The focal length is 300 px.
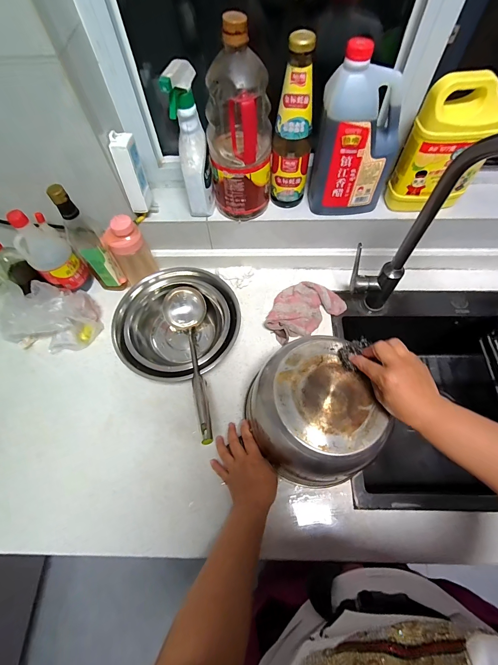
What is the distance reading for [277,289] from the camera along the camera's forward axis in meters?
0.72

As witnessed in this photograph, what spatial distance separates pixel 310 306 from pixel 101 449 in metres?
0.51

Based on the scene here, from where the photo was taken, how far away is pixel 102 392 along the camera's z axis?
2.065ft

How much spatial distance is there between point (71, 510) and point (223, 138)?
0.69m

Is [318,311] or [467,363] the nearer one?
[318,311]

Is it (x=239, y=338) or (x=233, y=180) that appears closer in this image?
(x=233, y=180)

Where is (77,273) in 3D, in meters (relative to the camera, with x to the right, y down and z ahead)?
(-0.382, -0.132, 0.679)

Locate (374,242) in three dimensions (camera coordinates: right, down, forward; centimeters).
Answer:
(28.3, -20.3, 68.6)

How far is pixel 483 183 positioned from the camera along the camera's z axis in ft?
2.11

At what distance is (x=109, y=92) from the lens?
52.9cm

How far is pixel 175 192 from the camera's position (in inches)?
27.27

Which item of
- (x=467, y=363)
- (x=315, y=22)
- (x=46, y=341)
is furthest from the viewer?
(x=467, y=363)

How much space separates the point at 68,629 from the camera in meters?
1.16

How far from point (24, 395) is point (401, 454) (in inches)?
32.14

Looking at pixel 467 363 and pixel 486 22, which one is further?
pixel 467 363

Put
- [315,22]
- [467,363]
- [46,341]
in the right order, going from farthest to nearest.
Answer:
[467,363]
[46,341]
[315,22]

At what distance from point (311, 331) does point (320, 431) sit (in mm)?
273

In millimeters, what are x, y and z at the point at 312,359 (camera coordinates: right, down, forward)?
(99, 42, 475)

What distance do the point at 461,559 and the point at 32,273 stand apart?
0.96 metres

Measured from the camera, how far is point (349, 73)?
0.44 m

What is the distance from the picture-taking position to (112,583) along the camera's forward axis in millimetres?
1226

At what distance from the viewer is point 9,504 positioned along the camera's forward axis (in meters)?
0.54

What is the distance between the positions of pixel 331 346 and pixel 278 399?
121 mm
